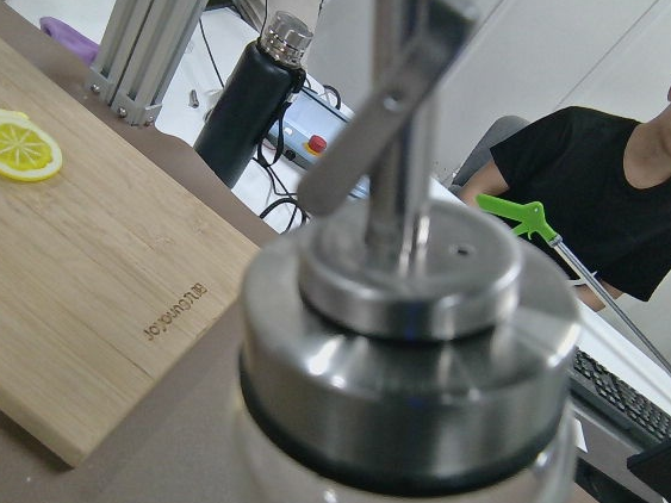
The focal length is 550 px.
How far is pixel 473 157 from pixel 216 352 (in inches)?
50.20

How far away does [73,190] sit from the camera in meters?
0.405

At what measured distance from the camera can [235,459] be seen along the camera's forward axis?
0.348 m

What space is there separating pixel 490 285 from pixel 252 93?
0.523 m

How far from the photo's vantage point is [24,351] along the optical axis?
30.3 centimetres

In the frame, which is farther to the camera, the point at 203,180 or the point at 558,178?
the point at 558,178

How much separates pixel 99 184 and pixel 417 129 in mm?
345

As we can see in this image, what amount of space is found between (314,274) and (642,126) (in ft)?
4.501

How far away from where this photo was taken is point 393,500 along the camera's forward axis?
163mm

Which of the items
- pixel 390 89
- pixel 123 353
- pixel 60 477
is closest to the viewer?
pixel 390 89

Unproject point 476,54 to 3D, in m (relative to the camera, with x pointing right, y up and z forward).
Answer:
(0.557, 0.782, 2.207)

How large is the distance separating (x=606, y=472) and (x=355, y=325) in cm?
62.8

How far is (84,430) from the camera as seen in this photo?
29.1cm

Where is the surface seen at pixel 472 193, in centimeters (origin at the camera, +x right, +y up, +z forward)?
(35.4, 14.9, 143.2)

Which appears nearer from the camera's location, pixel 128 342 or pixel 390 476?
pixel 390 476

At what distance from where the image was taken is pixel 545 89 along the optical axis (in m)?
2.183

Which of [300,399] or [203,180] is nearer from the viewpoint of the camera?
[300,399]

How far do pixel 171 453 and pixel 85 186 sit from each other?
0.693ft

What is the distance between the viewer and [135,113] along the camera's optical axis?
51.0cm

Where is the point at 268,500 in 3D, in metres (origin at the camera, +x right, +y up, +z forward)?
(-0.024, -0.088, 0.193)

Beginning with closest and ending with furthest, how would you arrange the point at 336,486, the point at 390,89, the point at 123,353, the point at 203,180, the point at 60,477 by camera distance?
the point at 390,89, the point at 336,486, the point at 60,477, the point at 123,353, the point at 203,180

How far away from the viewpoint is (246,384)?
0.176m

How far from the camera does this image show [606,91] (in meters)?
2.116
